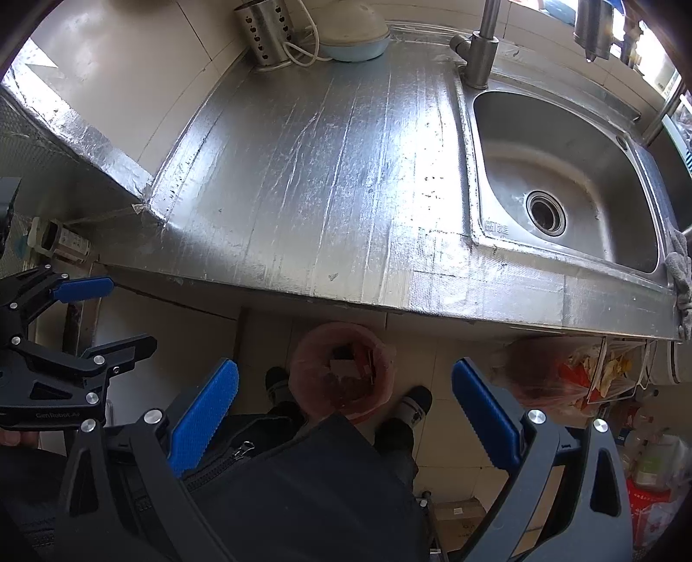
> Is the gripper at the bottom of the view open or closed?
The gripper is open, with its two blue-padded fingers spread apart.
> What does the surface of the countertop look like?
Shiny, wrinkled silver foil
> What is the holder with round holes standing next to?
It is next to a domed object with a pale lid and a light blue base.
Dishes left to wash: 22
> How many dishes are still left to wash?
22 dishes
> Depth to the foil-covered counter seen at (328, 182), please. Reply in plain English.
From the lens, the foil-covered counter seen at (328, 182) is about 12.4in away.
